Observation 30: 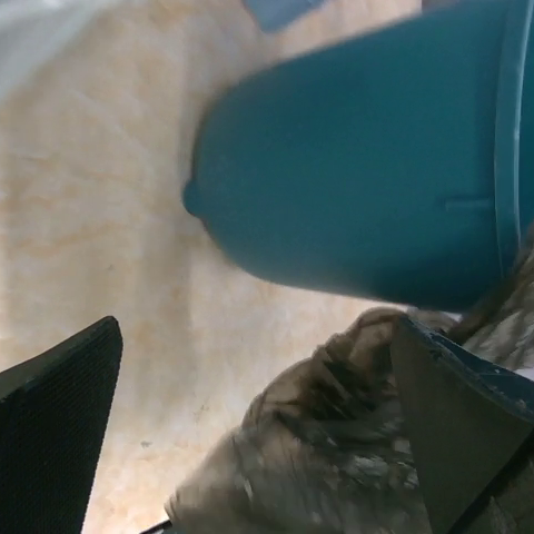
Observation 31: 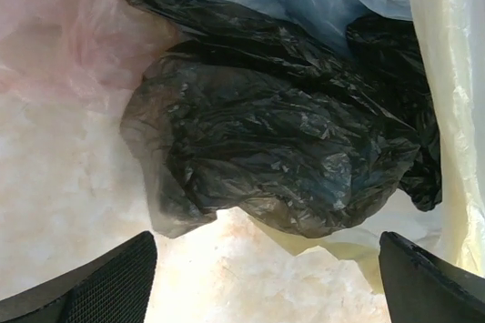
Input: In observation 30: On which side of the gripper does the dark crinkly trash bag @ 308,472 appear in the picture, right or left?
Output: Right.
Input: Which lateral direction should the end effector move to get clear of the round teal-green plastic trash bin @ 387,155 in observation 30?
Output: Left.
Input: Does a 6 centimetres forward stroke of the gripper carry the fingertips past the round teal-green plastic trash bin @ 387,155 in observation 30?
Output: No.
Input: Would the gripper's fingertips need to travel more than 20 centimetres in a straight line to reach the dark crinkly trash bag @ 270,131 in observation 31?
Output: No.
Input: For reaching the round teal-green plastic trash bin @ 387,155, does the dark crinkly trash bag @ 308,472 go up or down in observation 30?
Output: Up.
